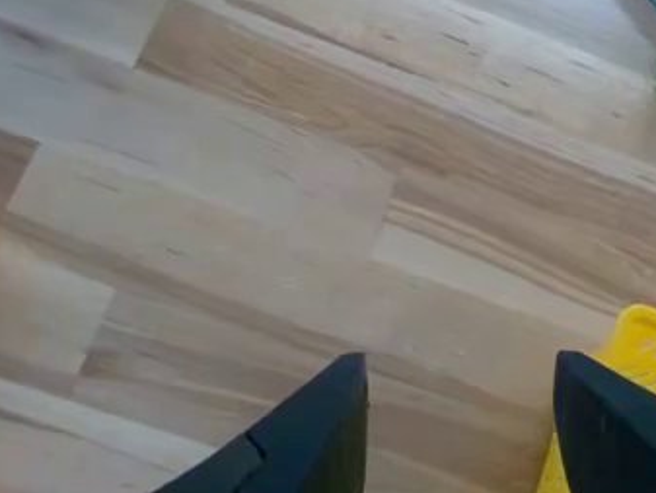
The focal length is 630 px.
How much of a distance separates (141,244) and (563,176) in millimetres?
185

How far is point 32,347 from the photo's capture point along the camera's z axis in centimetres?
24.6

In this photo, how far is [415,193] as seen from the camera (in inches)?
10.88

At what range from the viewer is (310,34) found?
0.29 m

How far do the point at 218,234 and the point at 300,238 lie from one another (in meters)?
0.03

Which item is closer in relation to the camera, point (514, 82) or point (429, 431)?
point (429, 431)

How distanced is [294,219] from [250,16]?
0.10 meters

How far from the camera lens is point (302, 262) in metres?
0.26

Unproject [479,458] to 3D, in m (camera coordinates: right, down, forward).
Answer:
(0.062, 0.086, 0.248)

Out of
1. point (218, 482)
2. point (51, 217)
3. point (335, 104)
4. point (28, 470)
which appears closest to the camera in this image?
point (218, 482)

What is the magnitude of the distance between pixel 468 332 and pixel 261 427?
0.20 meters

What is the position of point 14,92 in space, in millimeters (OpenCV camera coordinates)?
(-124, -61, 272)

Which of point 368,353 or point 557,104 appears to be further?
point 557,104

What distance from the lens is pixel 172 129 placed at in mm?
274

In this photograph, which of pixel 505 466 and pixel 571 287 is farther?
pixel 571 287

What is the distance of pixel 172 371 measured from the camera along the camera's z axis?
24.8 centimetres

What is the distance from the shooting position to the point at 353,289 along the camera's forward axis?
263mm

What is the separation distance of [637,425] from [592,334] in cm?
20.8

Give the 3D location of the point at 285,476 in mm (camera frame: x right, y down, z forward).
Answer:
(-4, 24, 66)

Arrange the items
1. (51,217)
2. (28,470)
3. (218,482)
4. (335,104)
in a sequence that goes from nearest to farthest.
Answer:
1. (218,482)
2. (28,470)
3. (51,217)
4. (335,104)

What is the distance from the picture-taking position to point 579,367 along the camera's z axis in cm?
9.3

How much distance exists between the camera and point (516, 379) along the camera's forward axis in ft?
0.84

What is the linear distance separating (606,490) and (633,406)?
0.01 m
